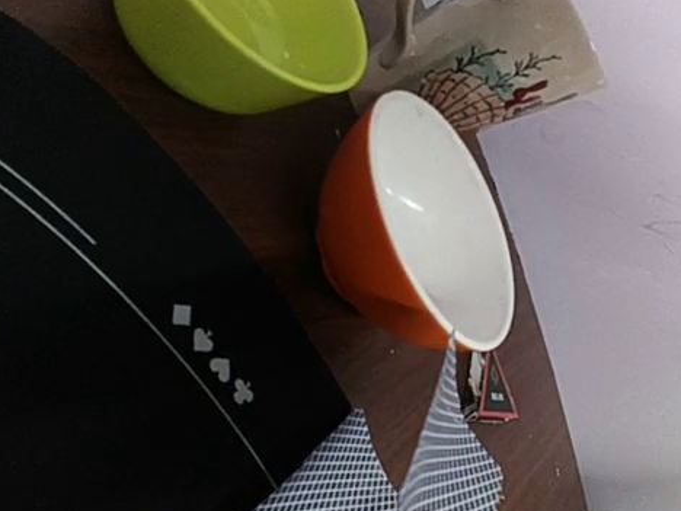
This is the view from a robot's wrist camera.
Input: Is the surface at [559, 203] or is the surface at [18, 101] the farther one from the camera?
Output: surface at [559, 203]
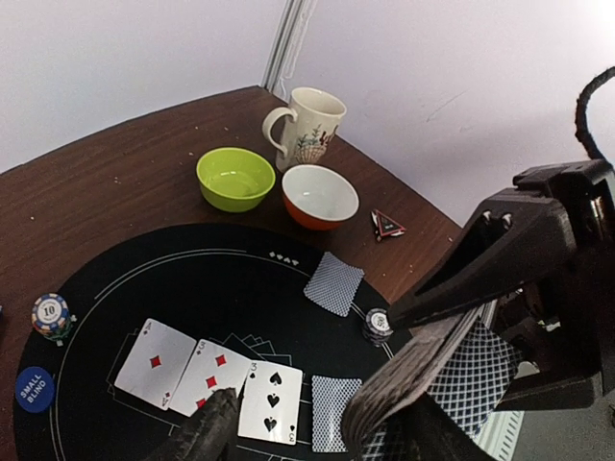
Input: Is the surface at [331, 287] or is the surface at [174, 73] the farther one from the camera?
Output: surface at [174, 73]
